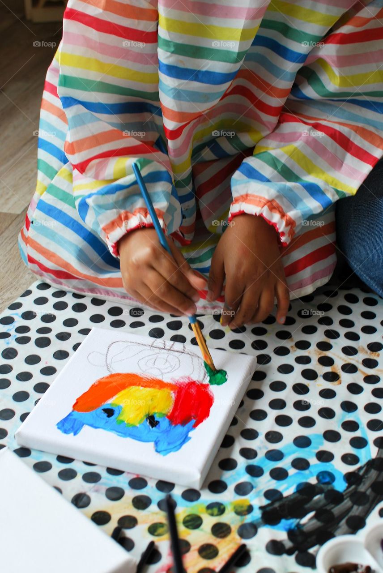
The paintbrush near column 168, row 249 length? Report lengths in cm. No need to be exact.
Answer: Approximately 19cm.
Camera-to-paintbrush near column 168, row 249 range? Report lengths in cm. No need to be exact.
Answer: 82cm, roughly.
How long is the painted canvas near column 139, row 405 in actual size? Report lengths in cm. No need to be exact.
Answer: About 17cm.
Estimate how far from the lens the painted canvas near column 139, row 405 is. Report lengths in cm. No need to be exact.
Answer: The camera is 77cm from the painted canvas near column 139, row 405.
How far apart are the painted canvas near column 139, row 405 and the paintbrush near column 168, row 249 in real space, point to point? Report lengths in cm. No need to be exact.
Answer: Roughly 14cm.
